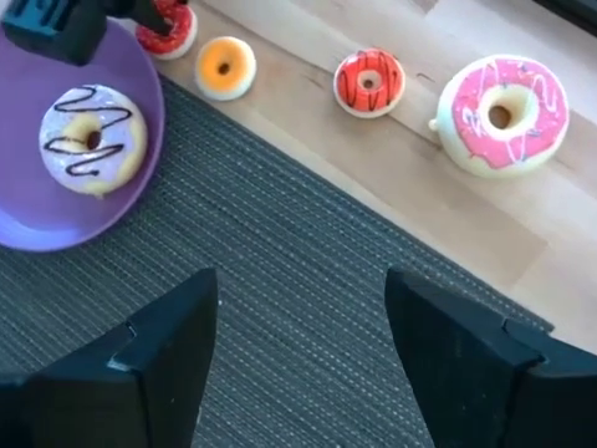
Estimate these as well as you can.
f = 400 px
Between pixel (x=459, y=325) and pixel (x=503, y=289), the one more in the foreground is pixel (x=459, y=325).
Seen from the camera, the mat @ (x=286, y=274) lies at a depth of 0.306 m.
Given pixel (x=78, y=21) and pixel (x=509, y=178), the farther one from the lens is pixel (x=509, y=178).
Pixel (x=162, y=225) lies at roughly 0.316 m from the camera.
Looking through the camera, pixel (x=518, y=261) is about 0.296 m away.
